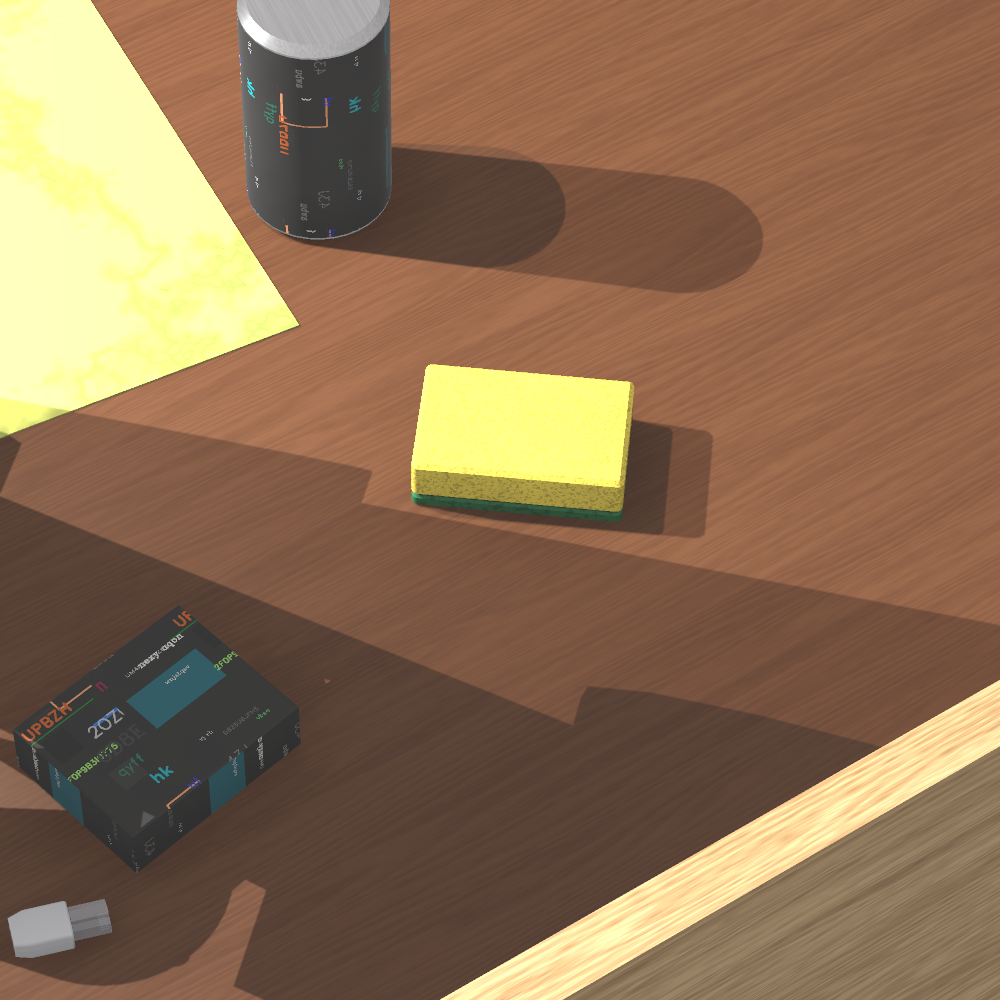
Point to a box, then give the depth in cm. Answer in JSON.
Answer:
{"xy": [157, 737], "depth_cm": 144.4}

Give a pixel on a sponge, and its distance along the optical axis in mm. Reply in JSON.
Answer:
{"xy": [522, 443], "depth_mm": 1541}

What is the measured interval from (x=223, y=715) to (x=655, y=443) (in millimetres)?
244

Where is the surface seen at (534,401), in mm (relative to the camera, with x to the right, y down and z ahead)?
(15, -42, 1556)

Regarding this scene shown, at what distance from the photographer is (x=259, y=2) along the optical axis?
61.71 inches

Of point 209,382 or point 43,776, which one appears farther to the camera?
point 209,382

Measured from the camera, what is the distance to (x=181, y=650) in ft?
4.82

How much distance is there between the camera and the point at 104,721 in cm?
144.8

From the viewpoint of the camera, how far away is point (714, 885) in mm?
1108

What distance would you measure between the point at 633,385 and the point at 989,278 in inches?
7.33

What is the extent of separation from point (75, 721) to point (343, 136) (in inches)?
11.95

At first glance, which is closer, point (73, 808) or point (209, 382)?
point (73, 808)

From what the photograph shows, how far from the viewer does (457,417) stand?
5.083ft

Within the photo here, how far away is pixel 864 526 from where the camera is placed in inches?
61.02

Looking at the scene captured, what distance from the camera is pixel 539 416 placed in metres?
1.55

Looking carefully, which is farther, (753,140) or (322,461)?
(753,140)

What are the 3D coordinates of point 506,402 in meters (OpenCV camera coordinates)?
(0.003, -0.042, 1.555)

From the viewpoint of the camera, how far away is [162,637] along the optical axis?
58.04 inches

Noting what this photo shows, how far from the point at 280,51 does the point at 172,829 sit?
1.128 feet
